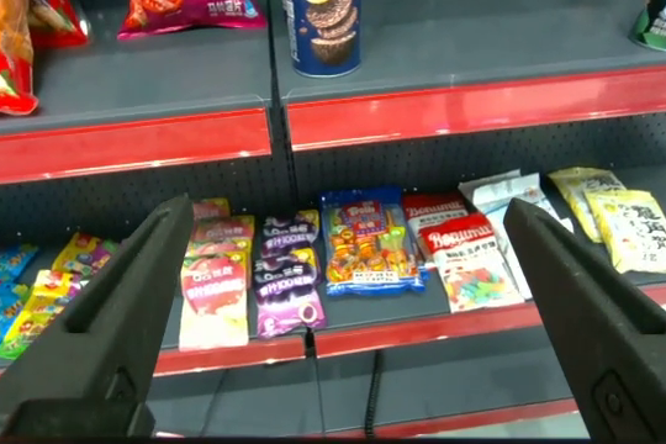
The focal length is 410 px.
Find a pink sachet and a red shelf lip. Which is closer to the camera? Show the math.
Pink sachet: pixel (156, 19), depth ≈ 46.7 cm
Red shelf lip: pixel (514, 104), depth ≈ 36.4 cm
Compare the depths: 36.4 < 46.7
Closer: red shelf lip
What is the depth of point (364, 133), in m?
0.363
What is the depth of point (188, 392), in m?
0.998
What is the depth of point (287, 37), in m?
0.452
